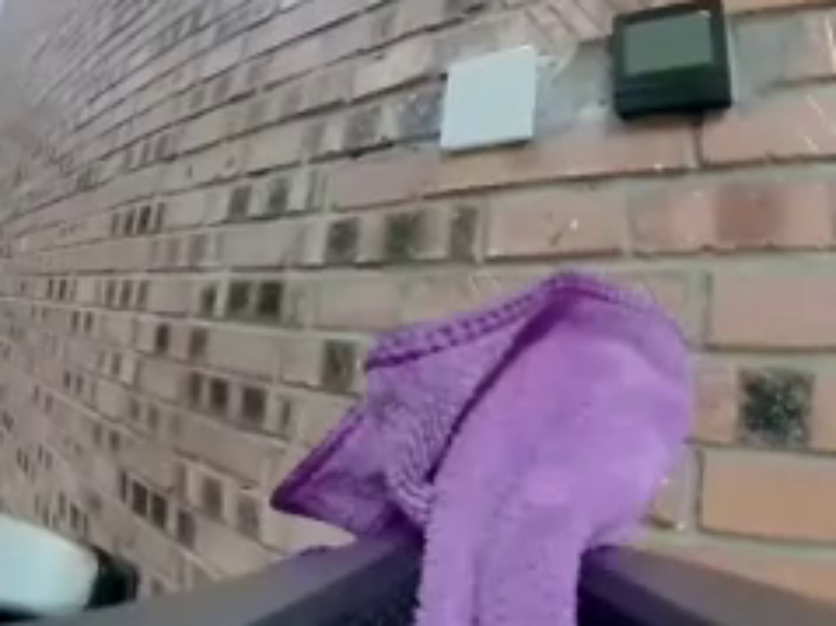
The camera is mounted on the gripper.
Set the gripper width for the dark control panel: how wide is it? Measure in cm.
8.8 centimeters wide.
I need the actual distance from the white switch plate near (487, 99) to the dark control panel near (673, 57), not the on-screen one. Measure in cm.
I get 16.3 centimeters.
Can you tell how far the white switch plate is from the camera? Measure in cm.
The camera is 45.3 centimeters from the white switch plate.
